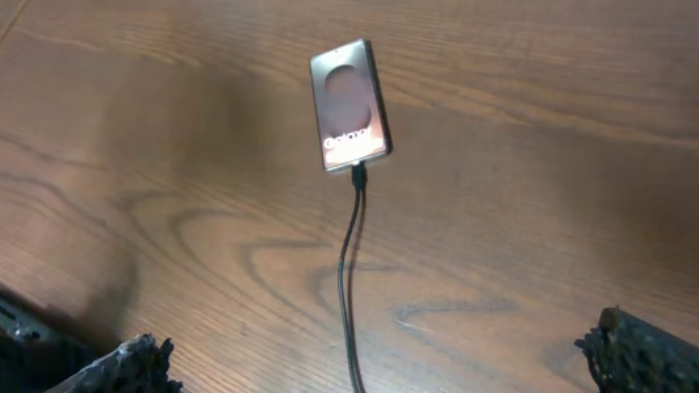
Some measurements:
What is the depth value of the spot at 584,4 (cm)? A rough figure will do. 45 cm
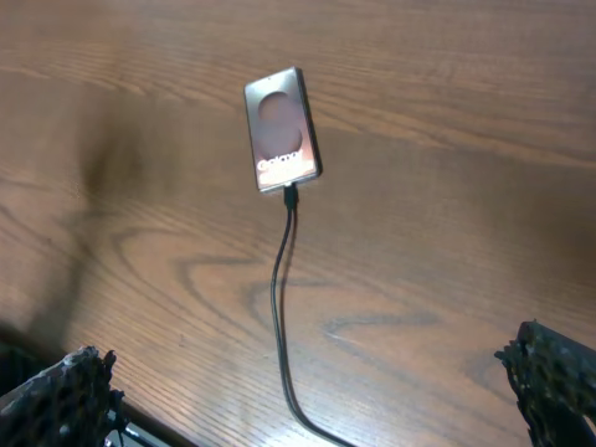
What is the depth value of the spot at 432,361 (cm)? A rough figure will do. 37 cm
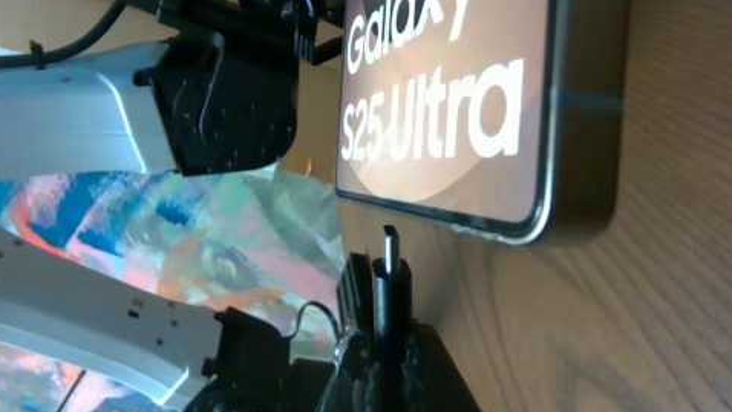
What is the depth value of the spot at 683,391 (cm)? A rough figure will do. 19 cm
